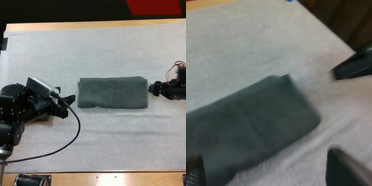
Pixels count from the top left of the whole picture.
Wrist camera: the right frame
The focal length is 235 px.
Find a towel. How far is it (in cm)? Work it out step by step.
Position in the image: (240, 128)
Edges: (216, 101), (246, 169)
Size in the image = sqrt((246 - 216)^2 + (169 - 101)^2) = 74 px
Real size: about 13.3 cm
Distance from the camera = focal length * real size / size in the image = 235 * 13.3 / 74 = 42.2 cm
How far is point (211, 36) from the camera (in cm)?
53.0
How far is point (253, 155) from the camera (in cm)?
38.5
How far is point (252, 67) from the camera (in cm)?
50.2
